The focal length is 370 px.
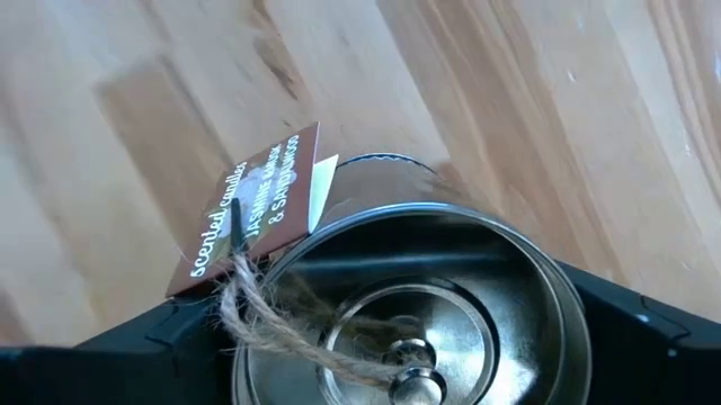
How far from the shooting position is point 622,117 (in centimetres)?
16.2

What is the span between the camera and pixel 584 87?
0.161m

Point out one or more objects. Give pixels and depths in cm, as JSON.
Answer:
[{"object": "twine-tied paper tag", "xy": [254, 208], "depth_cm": 8.2}, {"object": "squat silver cup", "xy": [411, 304], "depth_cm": 7.6}]

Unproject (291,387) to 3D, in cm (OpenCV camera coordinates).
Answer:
(-1.6, 3.9, 7.7)

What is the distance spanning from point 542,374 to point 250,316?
65 millimetres

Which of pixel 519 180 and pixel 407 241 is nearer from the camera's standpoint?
pixel 407 241

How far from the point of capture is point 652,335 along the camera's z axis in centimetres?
6.2

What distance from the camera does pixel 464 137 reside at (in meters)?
0.165

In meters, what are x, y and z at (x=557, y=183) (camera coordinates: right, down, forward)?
(0.086, -0.009, 0.165)

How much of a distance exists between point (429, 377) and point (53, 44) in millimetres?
212

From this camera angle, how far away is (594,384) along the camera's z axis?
75mm

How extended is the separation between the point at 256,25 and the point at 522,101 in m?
0.124

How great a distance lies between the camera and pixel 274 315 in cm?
6.9

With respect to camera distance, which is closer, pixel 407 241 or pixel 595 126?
pixel 407 241

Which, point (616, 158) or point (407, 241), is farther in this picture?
point (616, 158)

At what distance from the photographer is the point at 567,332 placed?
8.2 cm

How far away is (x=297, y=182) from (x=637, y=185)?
16.1 cm

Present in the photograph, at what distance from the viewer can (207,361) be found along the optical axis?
0.223ft
